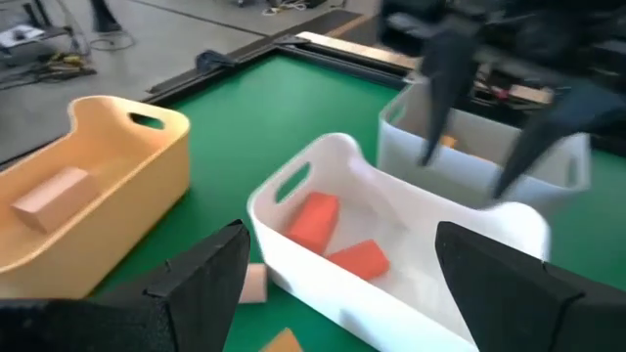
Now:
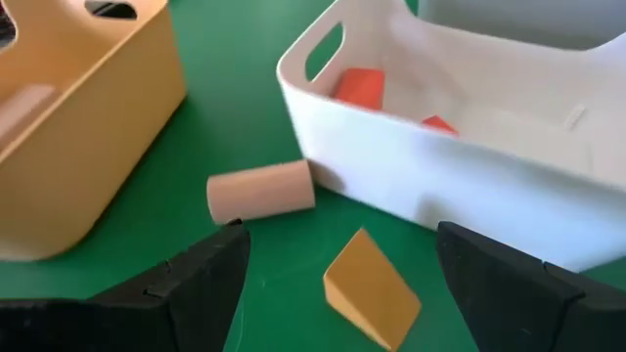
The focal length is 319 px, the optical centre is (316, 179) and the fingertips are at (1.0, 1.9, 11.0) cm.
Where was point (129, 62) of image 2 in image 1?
[151, 171]
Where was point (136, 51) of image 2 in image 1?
[158, 163]
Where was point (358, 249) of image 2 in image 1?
[284, 346]
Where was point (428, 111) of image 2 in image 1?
[370, 234]
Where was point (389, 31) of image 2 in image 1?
[348, 167]
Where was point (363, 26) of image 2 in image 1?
[328, 164]
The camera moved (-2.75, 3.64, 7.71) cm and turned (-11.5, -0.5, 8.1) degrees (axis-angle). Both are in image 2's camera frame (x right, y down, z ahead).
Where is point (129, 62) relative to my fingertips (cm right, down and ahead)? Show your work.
Match in image 1: (151, 171)
Lens distortion: small
With the camera's turn undone = (151, 171) rotated by (11.5, 0.5, -8.1) degrees = (148, 130)
Shift in y = 130 - 62 = 68 px
Pixels from centre = 130 - 179 = -49 px
Depth = (focal length * move down - pixels from centre * move ahead) / shift = (319 * 3.64 - (-49) * 7.71) / 68 = (1161.16 - (-377.79)) / 68 = 1538.95 / 68 = 22.6 cm
Right of the camera: about -13.4 cm
Down from the camera: about -8.4 cm
Offset = (right, down, depth) - fingertips = (-13.4, -8.4, 22.6) - (1.0, 1.9, 11.0) = (-14.4, -10.3, 11.6) cm
Would closing now pinch that exact spot? no
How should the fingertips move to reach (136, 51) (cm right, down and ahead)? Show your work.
Match in image 1: (158, 163)
Lens distortion: small
With the camera's turn undone = (158, 163) rotated by (11.5, 0.5, -8.1) degrees = (153, 121)
Shift in y = 121 - 51 = 70 px
Pixels from centre = 121 - 179 = -58 px
Depth = (focal length * move down - pixels from centre * move ahead) / shift = (319 * 3.64 - (-58) * 7.71) / 70 = (1161.16 - (-447.18)) / 70 = 1608.34 / 70 = 23.0 cm
Right of the camera: about -13.2 cm
Down from the camera: about -9.4 cm
Offset = (right, down, depth) - fingertips = (-13.2, -9.4, 23.0) - (1.0, 1.9, 11.0) = (-14.2, -11.3, 12.0) cm
Would closing now pinch that exact spot? no
